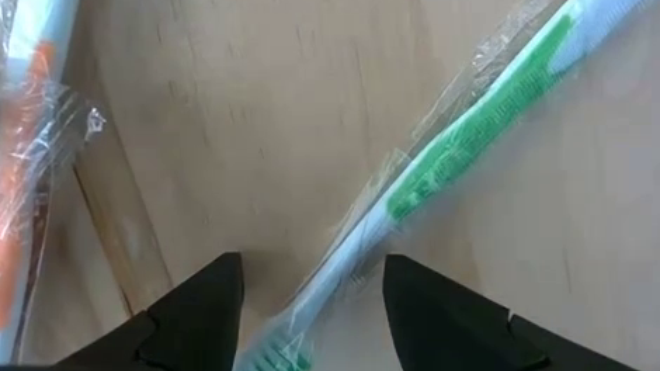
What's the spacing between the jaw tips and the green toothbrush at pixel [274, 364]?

I'd put it at 21 mm.

